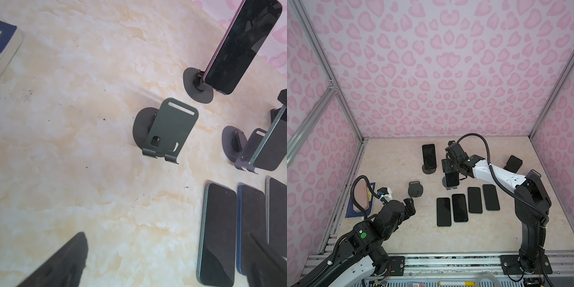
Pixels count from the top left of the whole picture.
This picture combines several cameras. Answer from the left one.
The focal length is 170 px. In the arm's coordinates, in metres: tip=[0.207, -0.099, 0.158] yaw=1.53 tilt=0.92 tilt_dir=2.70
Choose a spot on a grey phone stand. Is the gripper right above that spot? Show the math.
Grey phone stand: at (246, 152)
Going straight down, the gripper lands at: (109, 226)
Gap right in the image ≈ 0.236 m
Gap up in the image ≈ 0.117 m
Image right, in the arm's axes = (cos(yaw), sin(yaw)) = (cos(1.53), sin(1.53)) = (0.041, 0.999)
Image up, in the arm's axes = (-sin(yaw), cos(yaw)) = (-0.999, 0.041)
Move = gap right × image right + gap up × image up = 0.236 × (0.041, 0.999) + 0.117 × (-0.999, 0.041) = (-0.107, 0.241) m
New position = tip + move = (0.207, -0.099) + (-0.107, 0.241) = (0.100, 0.142) m
Distance to move = √((-0.107)² + 0.241²) = 0.264 m
Lined up (within 0.02 m)? 0.264 ≥ 0.02, so no
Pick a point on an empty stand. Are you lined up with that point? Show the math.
Empty stand: at (169, 132)
Going straight down, the gripper lands at: (109, 226)
Gap right in the image ≈ 0.059 m
Gap up in the image ≈ 0.116 m
Image right, in the arm's axes = (cos(yaw), sin(yaw)) = (cos(1.53), sin(1.53)) = (0.041, 0.999)
Image up, in the arm's axes = (-sin(yaw), cos(yaw)) = (-0.999, 0.041)
Move = gap right × image right + gap up × image up = 0.059 × (0.041, 0.999) + 0.116 × (-0.999, 0.041) = (-0.113, 0.064) m
New position = tip + move = (0.207, -0.099) + (-0.113, 0.064) = (0.094, -0.035) m
Distance to move = √((-0.113)² + 0.064²) = 0.130 m
Lined up (within 0.02 m)? 0.130 ≥ 0.02, so no
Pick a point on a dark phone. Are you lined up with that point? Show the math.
Dark phone: at (276, 142)
Going straight down, the gripper lands at: (109, 226)
Gap right in the image ≈ 0.251 m
Gap up in the image ≈ 0.122 m
Image right, in the arm's axes = (cos(yaw), sin(yaw)) = (cos(1.53), sin(1.53)) = (0.041, 0.999)
Image up, in the arm's axes = (-sin(yaw), cos(yaw)) = (-0.999, 0.041)
Move = gap right × image right + gap up × image up = 0.251 × (0.041, 0.999) + 0.122 × (-0.999, 0.041) = (-0.112, 0.256) m
New position = tip + move = (0.207, -0.099) + (-0.112, 0.256) = (0.095, 0.157) m
Distance to move = √((-0.112)² + 0.256²) = 0.279 m
Lined up (within 0.02 m)? 0.279 ≥ 0.02, so no
